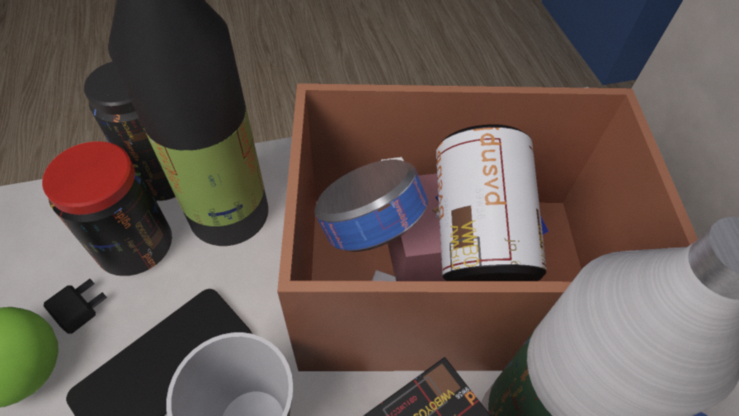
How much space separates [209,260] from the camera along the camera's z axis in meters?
0.545

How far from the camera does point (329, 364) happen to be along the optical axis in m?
0.466

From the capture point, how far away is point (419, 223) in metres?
0.442

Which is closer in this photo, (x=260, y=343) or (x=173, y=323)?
(x=260, y=343)

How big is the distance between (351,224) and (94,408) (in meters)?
0.290

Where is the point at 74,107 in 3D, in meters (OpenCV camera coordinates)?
(-0.950, -0.323, 1.670)

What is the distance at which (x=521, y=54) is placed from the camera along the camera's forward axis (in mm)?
1892

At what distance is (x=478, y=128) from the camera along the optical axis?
377mm

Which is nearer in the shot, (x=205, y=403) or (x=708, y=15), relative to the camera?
(x=205, y=403)

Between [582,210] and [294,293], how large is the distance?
1.135 ft

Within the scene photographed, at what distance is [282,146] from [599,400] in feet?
1.533

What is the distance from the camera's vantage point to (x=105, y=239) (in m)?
0.469

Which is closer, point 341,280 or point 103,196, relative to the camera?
point 103,196

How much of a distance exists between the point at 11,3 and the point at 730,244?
2445 millimetres

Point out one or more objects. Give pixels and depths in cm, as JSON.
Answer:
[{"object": "can", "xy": [371, 205], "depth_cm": 36.5}, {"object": "jar", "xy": [108, 207], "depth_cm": 44.6}, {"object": "plug", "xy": [72, 306], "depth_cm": 48.9}, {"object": "phone", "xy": [153, 361], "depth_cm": 47.5}]

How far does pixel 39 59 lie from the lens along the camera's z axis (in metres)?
1.797

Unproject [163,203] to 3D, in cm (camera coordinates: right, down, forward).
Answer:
(-23.2, -0.5, 58.4)

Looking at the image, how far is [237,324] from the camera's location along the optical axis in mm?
497
